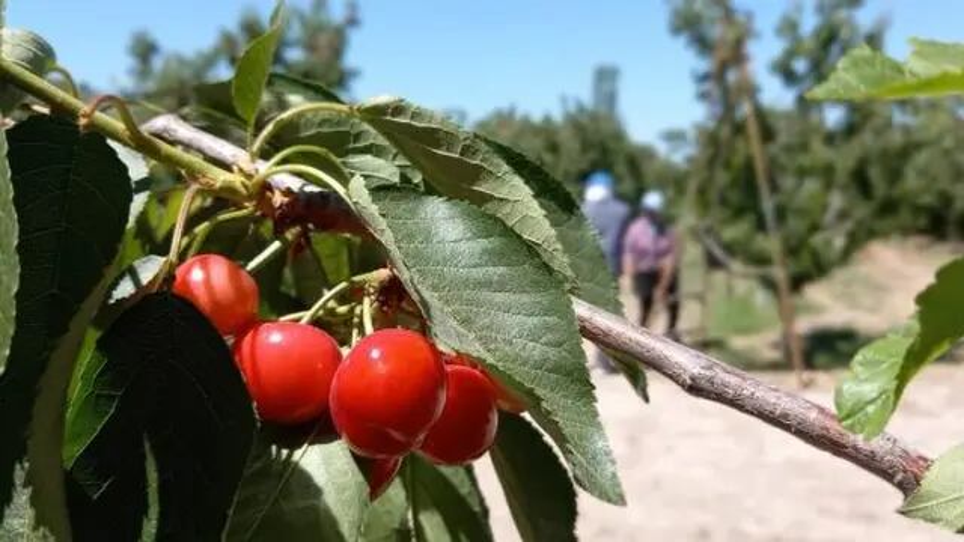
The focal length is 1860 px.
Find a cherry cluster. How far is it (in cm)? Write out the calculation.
Pixel: (351, 384)
Opposite edges: (173, 291), (490, 441)
Size in pixels = sqrt((490 - 173)^2 + (441 - 291)^2) = 351 px
True size ≈ 6.7 cm
Distance = focal length * true size / size in pixels = 1860 * 6.7 / 351 = 35.5 cm
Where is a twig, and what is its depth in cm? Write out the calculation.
Pixel: (648, 351)
Opposite edges: (154, 122), (919, 478)
Size in pixels = sqrt((919 - 154)^2 + (478 - 122)^2) = 844 px
True size ≈ 16.0 cm
Distance = focal length * true size / size in pixels = 1860 * 16.0 / 844 = 35.3 cm
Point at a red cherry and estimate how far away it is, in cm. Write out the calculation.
Pixel: (387, 393)
Opposite edges: (360, 453), (416, 333)
Size in pixels = sqrt((416 - 360)^2 + (453 - 333)^2) = 132 px
True size ≈ 2.5 cm
Distance = focal length * true size / size in pixels = 1860 * 2.5 / 132 = 35.2 cm
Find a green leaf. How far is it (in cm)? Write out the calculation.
Pixel: (497, 315)
Opposite edges: (356, 179), (621, 502)
Size in pixels = sqrt((621 - 356)^2 + (502 - 179)^2) = 418 px
True size ≈ 7.8 cm
Distance = focal length * true size / size in pixels = 1860 * 7.8 / 418 = 34.7 cm
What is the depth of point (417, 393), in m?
0.352
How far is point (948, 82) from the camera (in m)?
0.275
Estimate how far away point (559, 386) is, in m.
0.338
